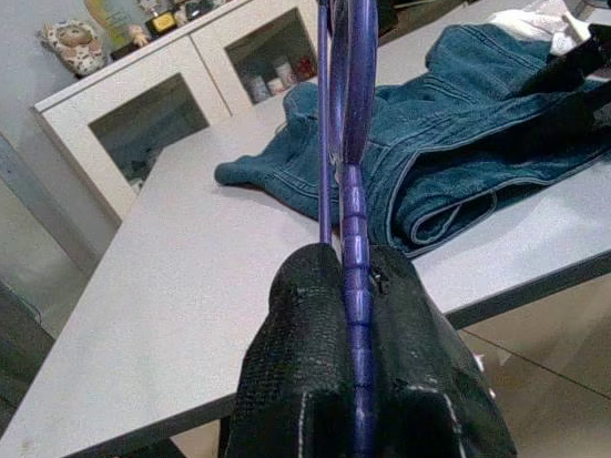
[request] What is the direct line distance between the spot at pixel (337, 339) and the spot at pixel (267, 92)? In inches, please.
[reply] 51.1 inches
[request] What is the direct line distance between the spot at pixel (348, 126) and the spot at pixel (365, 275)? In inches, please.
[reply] 1.1 inches
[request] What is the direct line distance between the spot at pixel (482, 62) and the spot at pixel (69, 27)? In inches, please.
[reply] 47.6 inches
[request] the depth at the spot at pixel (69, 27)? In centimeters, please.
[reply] 122.6 centimeters
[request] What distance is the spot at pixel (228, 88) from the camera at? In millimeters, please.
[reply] 1135 millimeters
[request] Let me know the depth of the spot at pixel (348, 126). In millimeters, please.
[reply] 81 millimeters
